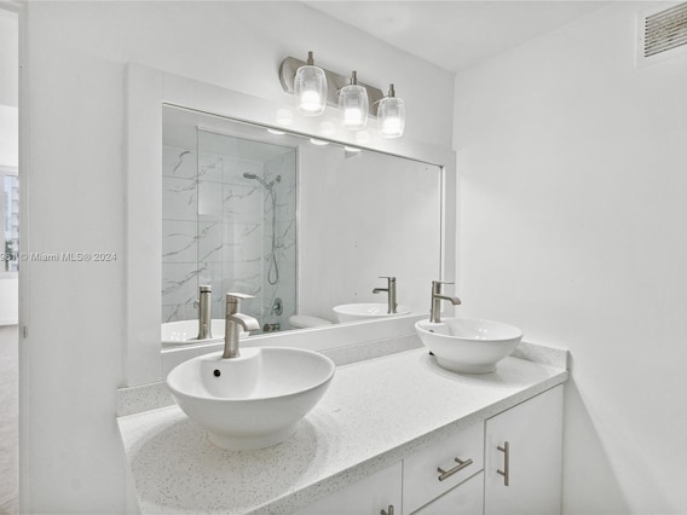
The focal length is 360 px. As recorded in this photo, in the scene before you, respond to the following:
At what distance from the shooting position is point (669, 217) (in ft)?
4.26

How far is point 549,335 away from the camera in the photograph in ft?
5.41

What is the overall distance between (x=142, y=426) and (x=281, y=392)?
39cm

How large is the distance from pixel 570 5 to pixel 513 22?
0.70 feet

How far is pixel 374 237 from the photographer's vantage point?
181 centimetres

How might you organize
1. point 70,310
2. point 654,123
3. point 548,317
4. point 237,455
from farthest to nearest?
point 548,317, point 654,123, point 70,310, point 237,455

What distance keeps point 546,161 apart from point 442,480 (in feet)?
4.62

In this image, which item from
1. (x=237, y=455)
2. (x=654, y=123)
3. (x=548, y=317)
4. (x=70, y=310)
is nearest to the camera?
(x=237, y=455)

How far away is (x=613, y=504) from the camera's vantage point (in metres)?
1.43

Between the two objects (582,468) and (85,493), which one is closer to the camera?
(85,493)

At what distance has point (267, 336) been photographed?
4.52 ft

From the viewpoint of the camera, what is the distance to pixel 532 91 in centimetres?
171

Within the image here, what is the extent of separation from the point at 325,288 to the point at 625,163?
4.30 feet

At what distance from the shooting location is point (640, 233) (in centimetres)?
137

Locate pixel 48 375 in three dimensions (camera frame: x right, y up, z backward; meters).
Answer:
(-0.83, -0.33, -1.03)

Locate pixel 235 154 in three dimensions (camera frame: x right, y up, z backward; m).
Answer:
(-0.40, 0.38, -1.35)

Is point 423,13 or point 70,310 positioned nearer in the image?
point 70,310

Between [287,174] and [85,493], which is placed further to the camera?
[287,174]

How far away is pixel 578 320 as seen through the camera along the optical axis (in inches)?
61.0

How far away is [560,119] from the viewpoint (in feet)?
5.27

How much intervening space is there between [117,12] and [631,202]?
6.26 feet

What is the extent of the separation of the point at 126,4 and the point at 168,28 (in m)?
0.12

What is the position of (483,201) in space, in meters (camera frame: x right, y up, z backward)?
(0.75, 0.30, -1.92)
